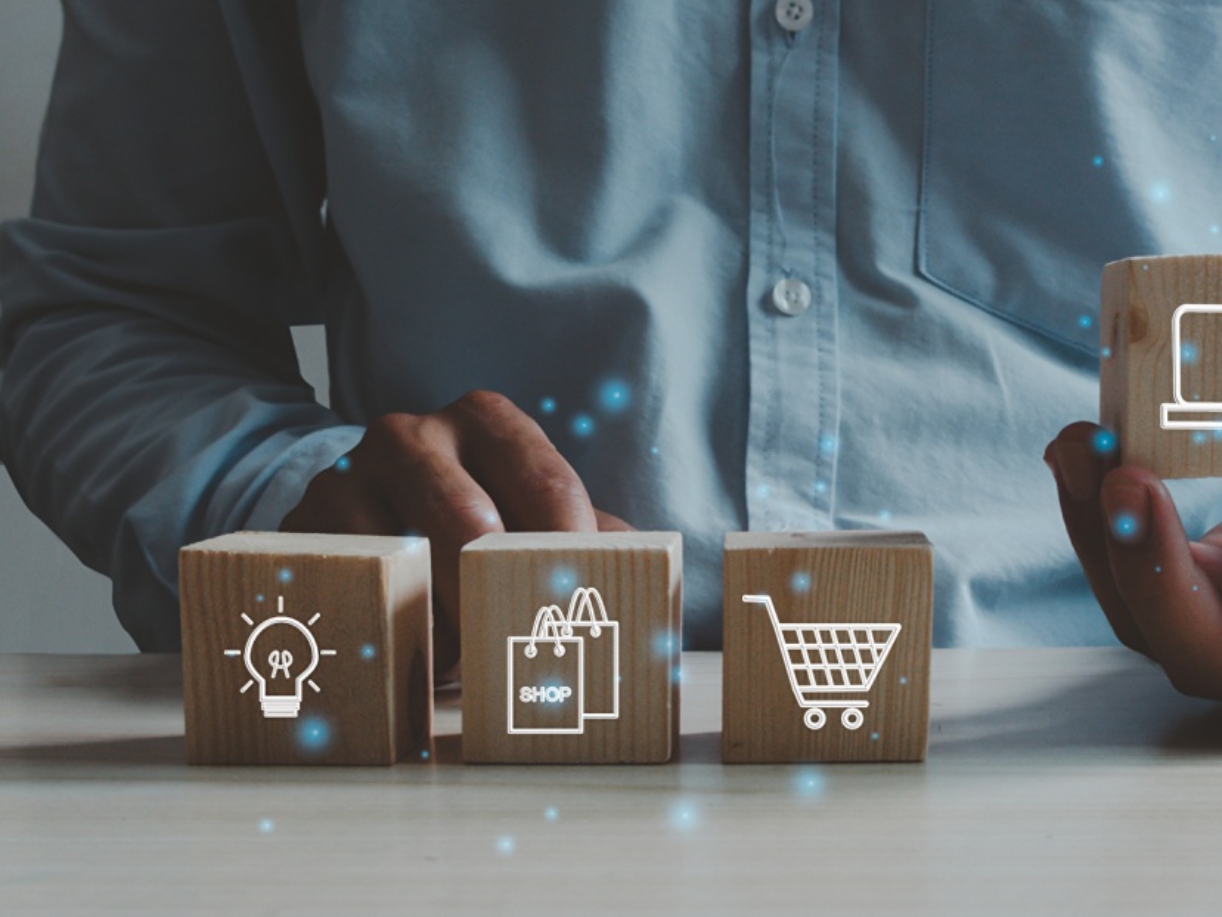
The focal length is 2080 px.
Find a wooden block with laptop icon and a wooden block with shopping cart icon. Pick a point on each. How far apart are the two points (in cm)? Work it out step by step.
Wooden block with laptop icon: pixel (1221, 362), depth: about 42.2 cm
Wooden block with shopping cart icon: pixel (827, 647), depth: about 42.8 cm
Offset in the image plane: about 9.9 cm
Depth offset = 42.8 - 42.2 = 0.6 cm
Straight-line distance = sqrt(offset in the image plane^2 + depth offset^2) = sqrt(9.9^2 + 0.6^2) = 9.9 cm
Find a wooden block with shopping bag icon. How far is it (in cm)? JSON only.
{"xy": [573, 647], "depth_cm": 42.7}
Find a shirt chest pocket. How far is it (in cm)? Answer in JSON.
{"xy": [1101, 89], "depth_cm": 61.2}
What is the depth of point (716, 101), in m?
0.610
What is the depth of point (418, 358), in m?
0.625
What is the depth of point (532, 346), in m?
0.611
